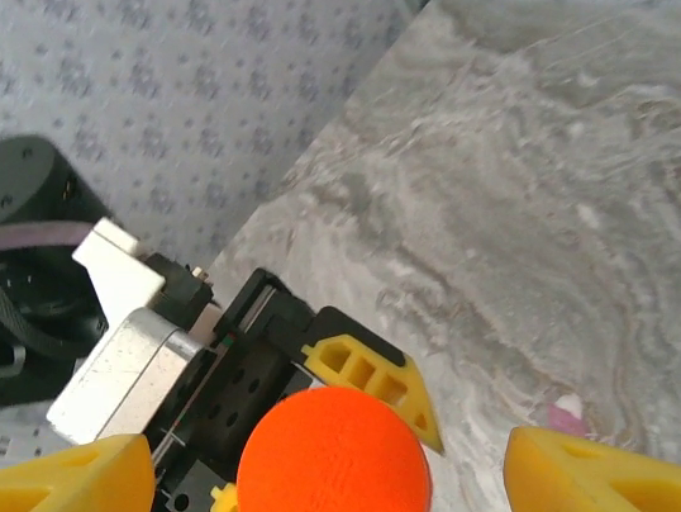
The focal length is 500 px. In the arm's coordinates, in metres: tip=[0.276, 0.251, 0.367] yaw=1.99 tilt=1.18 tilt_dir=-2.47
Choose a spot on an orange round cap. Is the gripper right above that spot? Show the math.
Orange round cap: at (334, 480)
Where the gripper would land: (413, 495)
Gap right in the picture ≈ -0.017 m
Gap up in the picture ≈ 0.004 m
Picture right, in the arm's axes = (cos(yaw), sin(yaw)) = (cos(1.99), sin(1.99)) = (-0.407, 0.913)
Picture up, in the arm's axes = (-sin(yaw), cos(yaw)) = (-0.913, -0.407)
Move = gap right * picture right + gap up * picture up = -0.017 * (-0.407, 0.913) + 0.004 * (-0.913, -0.407) = (0.003, -0.017) m
New position = tip + move = (0.276, 0.251) + (0.003, -0.017) = (0.279, 0.234) m
Length of the move = sqrt(0.003^2 + (-0.017)^2) = 0.017 m
Lined up (within 0.02 m)? 0.017 < 0.02, so yes
